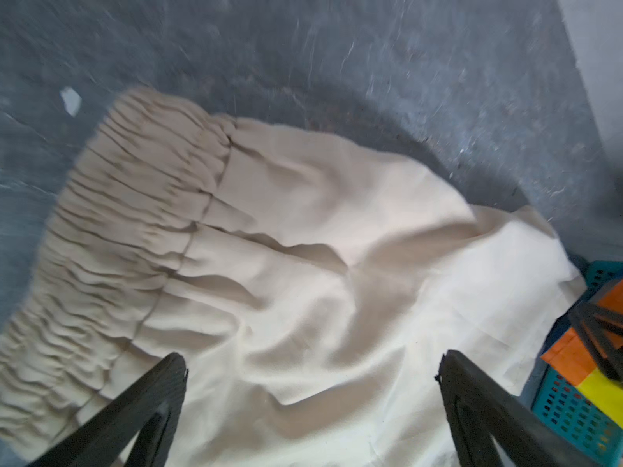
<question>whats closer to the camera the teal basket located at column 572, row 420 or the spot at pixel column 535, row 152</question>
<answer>The spot at pixel column 535, row 152</answer>
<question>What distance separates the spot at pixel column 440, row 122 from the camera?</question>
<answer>21.9 centimetres</answer>
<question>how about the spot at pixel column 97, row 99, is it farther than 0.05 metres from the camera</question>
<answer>Yes</answer>
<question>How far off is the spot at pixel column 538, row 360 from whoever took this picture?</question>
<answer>43.7 centimetres</answer>
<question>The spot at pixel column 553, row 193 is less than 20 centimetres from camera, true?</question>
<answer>No</answer>
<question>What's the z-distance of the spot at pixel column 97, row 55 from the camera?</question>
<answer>11.4 centimetres</answer>
